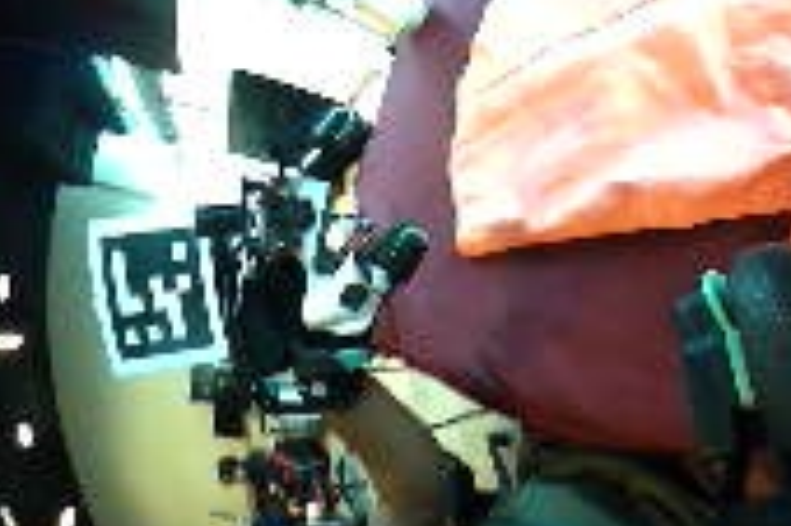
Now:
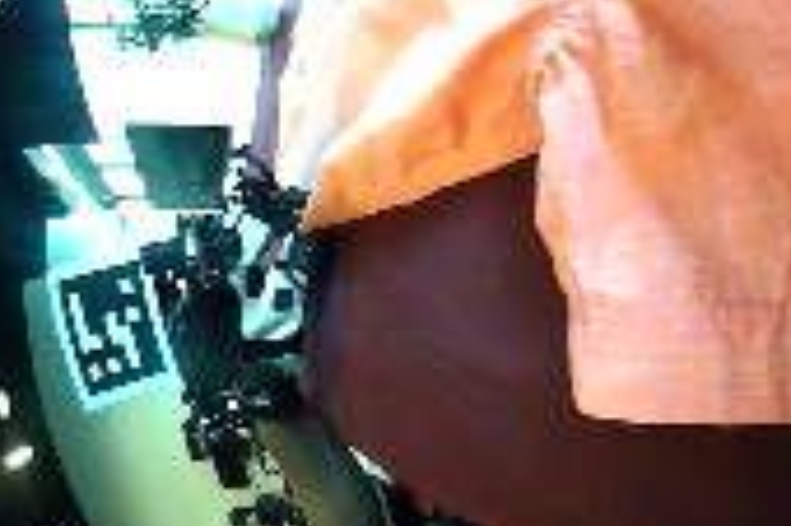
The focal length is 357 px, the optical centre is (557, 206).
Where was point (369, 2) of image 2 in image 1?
[640, 66]
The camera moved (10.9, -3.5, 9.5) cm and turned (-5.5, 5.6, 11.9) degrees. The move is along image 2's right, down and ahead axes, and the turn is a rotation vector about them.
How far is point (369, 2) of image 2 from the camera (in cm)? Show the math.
Match in image 1: (640, 66)
Lens distortion: too large to triangulate
Depth by eye ≈ 15.6 cm
